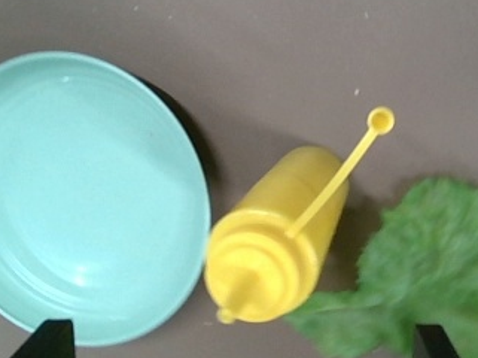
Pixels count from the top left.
### Looking through the camera, which side of the yellow squeeze bottle located at (268,246) does the green lettuce leaf sit on, right or left?
right

### Suppose the green lettuce leaf and the yellow squeeze bottle located at (268,246) swapped positions. From the camera's view, which side of the yellow squeeze bottle located at (268,246) would the green lettuce leaf sit on, left or right?
left

